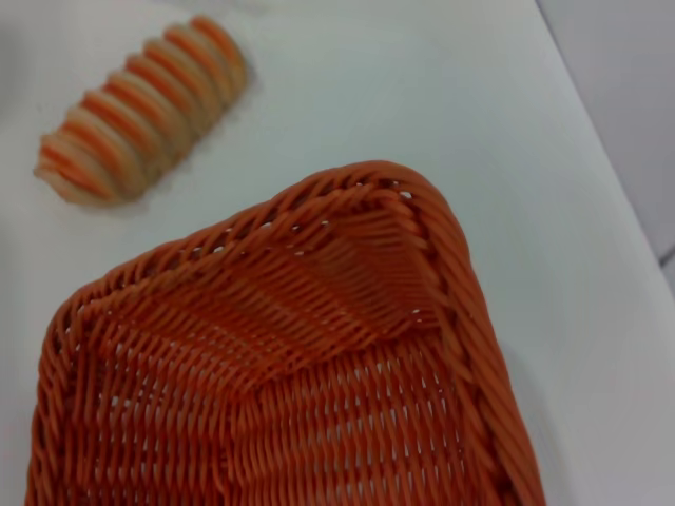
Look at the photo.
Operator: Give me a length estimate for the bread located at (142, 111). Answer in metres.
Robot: Somewhere around 0.138 metres.
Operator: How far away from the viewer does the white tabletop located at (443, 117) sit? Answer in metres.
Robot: The depth is 0.420 metres.
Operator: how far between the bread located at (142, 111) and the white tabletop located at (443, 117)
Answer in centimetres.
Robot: Straight line: 18.8 centimetres.
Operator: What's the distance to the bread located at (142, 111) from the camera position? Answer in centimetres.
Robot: It's roughly 36.6 centimetres from the lens.
